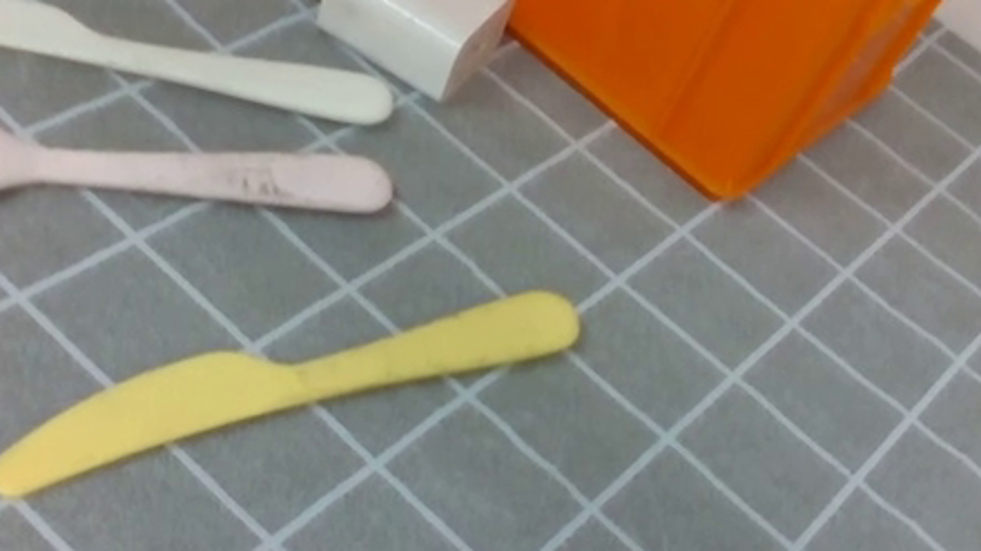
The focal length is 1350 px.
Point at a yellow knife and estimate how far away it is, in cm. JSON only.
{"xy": [199, 393], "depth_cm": 36.2}
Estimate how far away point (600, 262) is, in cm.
44.7
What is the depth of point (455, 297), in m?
0.42
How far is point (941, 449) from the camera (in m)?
0.44
